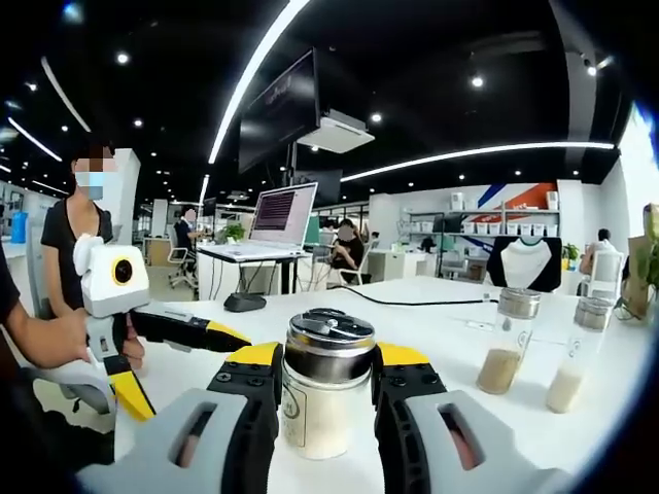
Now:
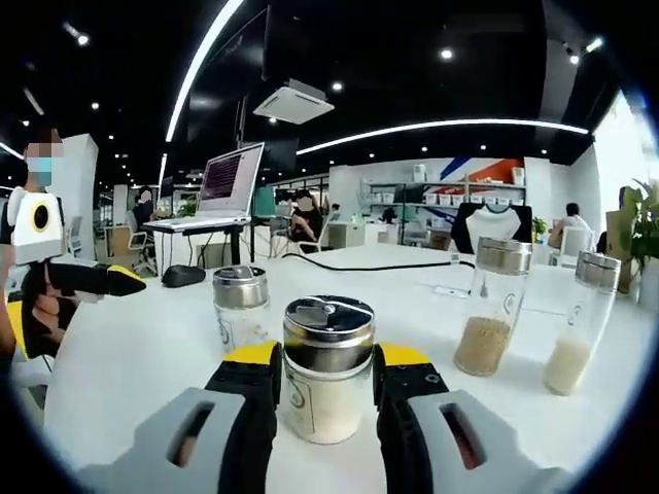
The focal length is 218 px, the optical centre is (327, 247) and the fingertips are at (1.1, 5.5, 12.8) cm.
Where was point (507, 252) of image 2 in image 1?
[521, 304]
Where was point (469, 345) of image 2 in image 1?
[488, 370]
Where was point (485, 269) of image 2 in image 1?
[504, 314]
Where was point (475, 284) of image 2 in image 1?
[497, 322]
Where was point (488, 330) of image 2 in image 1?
[504, 360]
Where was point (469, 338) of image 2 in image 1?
[488, 365]
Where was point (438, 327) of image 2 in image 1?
[465, 356]
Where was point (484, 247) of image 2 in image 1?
[505, 298]
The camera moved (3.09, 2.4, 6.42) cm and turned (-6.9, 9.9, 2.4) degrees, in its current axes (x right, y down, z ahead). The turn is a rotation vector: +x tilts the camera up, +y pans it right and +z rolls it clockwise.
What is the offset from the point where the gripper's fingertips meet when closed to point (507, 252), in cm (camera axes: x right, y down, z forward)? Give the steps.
Match in image 1: (521, 304)
Lens distortion: too large to triangulate
Estimated depth ~ 12.5 cm
Right of the camera ~ 13.8 cm
Down from the camera ~ 0.4 cm
Offset = (right, down, depth) - fingertips = (13.8, 0.4, 12.5) - (1.1, 5.5, 12.8) = (12.7, -5.1, -0.3) cm
Would closing now pinch that exact spot? no
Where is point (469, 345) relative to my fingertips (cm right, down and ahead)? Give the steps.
Match in image 1: (488, 370)
Lens distortion: too large to triangulate
Estimated depth ~ 14.9 cm
Right of the camera ~ 12.6 cm
Down from the camera ~ 8.7 cm
Offset = (right, down, depth) - fingertips = (12.6, 8.7, 14.9) - (1.1, 5.5, 12.8) = (11.5, 3.2, 2.1) cm
Would closing now pinch that exact spot? no
